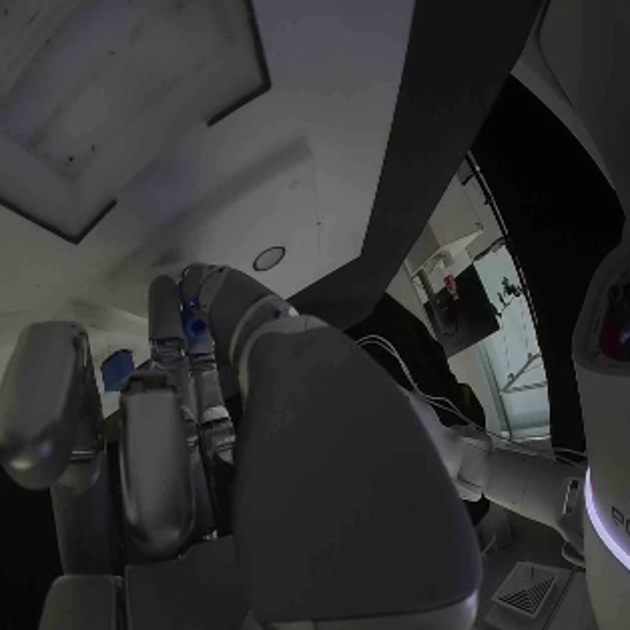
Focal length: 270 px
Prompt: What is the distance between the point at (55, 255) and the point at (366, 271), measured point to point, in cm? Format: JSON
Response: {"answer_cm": 30.9}

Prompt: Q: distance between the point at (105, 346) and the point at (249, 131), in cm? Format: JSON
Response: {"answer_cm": 13.0}

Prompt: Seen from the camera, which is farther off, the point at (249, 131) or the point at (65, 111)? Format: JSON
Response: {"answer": "point at (249, 131)"}

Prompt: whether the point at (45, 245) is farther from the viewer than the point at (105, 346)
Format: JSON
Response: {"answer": false}

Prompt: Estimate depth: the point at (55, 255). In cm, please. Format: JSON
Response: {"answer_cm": 7.1}

